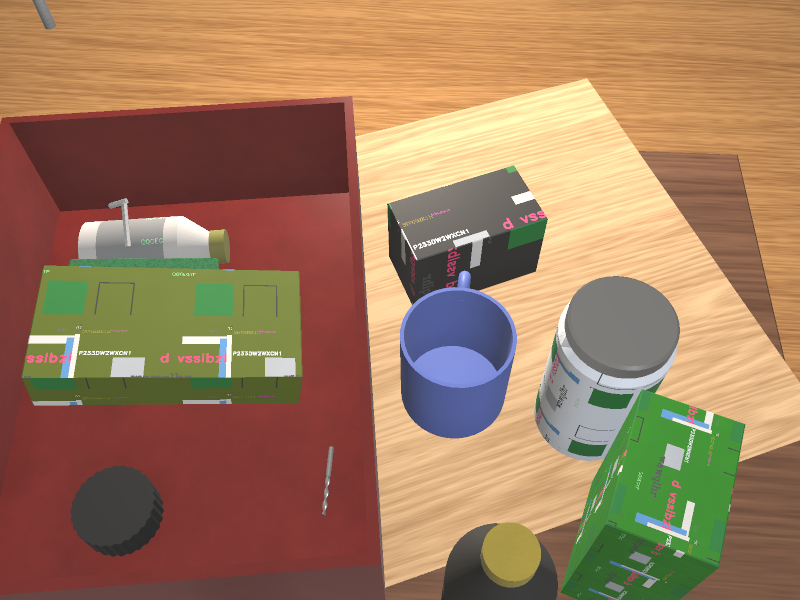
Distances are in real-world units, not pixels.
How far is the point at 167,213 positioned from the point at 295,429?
26.8cm

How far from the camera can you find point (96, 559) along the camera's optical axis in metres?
0.582

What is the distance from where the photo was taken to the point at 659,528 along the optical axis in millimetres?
433

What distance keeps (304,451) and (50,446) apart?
0.205 meters

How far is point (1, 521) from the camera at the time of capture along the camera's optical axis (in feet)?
1.963

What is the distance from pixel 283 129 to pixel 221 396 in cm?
26.7

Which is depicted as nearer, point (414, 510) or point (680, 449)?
point (680, 449)

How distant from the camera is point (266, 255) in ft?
2.410

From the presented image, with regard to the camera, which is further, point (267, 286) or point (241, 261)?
point (241, 261)

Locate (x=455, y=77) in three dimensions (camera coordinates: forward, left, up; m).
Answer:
(1.893, -0.134, 0.536)

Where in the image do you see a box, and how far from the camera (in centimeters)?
(466, 233), 65.1 centimeters

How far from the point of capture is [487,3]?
2048 mm

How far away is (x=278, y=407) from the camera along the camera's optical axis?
0.648 metres

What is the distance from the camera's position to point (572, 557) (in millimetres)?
564

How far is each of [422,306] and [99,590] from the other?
0.294 metres

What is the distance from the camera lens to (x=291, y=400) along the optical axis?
1.846 ft

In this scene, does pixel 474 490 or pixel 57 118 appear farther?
pixel 57 118

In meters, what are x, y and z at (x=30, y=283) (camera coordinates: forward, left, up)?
(0.689, 0.324, 0.014)
